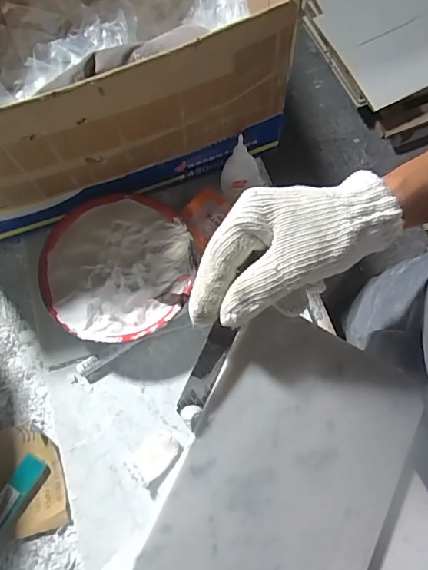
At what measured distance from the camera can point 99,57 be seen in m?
0.506

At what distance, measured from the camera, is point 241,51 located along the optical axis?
0.382 m

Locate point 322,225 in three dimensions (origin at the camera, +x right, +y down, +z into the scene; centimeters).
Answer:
(6.5, -3.4, 26.1)

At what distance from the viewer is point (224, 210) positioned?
1.628 feet

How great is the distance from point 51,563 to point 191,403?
0.981ft

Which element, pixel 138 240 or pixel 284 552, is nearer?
pixel 284 552

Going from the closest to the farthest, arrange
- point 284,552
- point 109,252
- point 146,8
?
point 284,552, point 109,252, point 146,8

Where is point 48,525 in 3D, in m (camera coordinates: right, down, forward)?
(-0.171, 0.250, 0.436)

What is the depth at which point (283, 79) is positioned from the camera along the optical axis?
43.6cm

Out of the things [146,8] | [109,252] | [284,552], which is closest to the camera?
[284,552]

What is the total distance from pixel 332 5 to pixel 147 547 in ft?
5.129

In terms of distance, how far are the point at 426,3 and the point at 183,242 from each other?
137.2 cm

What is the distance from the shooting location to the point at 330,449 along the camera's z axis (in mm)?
299

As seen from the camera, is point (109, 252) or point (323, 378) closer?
point (323, 378)

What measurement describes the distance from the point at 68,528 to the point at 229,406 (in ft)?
0.917

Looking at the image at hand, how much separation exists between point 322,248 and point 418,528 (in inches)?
8.68

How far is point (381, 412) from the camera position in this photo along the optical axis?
1.028 feet

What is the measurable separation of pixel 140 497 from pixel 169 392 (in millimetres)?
110

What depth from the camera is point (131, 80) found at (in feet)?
1.178

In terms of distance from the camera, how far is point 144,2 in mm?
574

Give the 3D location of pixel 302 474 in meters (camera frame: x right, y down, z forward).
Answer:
(0.061, 0.131, 0.291)

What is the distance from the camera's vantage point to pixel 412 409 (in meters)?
0.321
